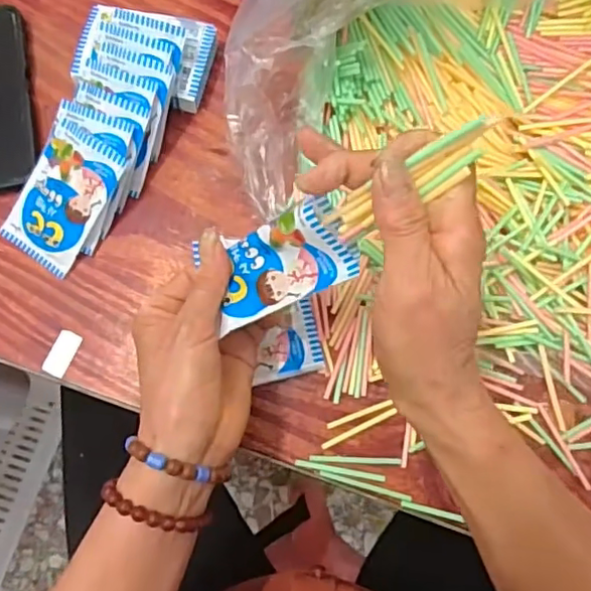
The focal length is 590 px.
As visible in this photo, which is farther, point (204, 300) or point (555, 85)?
point (555, 85)

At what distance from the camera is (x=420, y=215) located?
0.263 m

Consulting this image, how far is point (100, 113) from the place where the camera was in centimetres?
43.4

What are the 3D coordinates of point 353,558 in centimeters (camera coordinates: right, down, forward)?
(6.0, 27.1, 63.2)

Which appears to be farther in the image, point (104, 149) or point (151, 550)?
point (104, 149)

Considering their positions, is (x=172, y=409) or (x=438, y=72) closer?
(x=172, y=409)

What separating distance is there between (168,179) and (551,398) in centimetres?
32.5

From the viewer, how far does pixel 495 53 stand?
0.447 metres

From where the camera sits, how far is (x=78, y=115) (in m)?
0.434

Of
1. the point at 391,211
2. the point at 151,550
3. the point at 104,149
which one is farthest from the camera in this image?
the point at 104,149

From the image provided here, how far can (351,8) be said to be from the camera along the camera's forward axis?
38.6 centimetres

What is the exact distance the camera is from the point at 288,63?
0.429 m

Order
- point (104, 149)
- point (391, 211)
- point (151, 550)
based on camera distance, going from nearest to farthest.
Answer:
1. point (391, 211)
2. point (151, 550)
3. point (104, 149)

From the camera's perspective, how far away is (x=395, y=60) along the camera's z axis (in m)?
0.442

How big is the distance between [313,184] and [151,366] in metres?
0.138

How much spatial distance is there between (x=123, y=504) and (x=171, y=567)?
47 mm

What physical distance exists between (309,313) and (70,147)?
21.4 centimetres

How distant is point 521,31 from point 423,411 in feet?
1.061

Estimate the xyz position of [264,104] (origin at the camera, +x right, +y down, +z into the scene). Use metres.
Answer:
(-0.023, -0.141, 0.430)

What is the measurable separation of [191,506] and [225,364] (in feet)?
0.255

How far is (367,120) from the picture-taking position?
446 mm

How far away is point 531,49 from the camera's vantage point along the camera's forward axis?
44.7cm

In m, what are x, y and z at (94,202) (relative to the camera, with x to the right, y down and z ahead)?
(-0.150, -0.069, 0.433)
